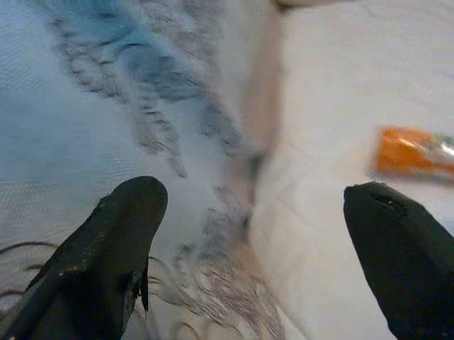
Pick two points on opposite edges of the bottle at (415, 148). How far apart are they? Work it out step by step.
True size ≈ 6.1 cm
Edges: (412, 179), (418, 129)
Size in pixels = √((418 − 412)² + (179 − 129)²) = 50 px
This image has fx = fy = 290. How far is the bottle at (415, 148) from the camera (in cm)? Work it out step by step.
Distance = focal length × true size / size in pixels = 290 × 6.1 / 50 = 35.4 cm
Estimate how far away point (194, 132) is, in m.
0.261
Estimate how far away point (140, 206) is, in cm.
8.3
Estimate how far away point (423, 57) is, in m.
0.595
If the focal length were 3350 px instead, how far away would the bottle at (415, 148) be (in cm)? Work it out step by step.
Distance = focal length × true size / size in pixels = 3350 × 6.1 / 50 = 408.7 cm
